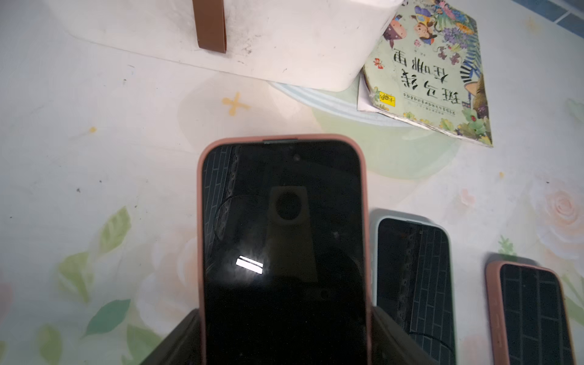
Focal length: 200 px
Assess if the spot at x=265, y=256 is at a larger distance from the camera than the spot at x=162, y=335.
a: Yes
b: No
b
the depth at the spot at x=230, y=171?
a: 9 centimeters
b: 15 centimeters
a
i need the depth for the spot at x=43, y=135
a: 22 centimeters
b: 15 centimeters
b
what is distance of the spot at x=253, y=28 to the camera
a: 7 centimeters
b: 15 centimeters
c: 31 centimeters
b
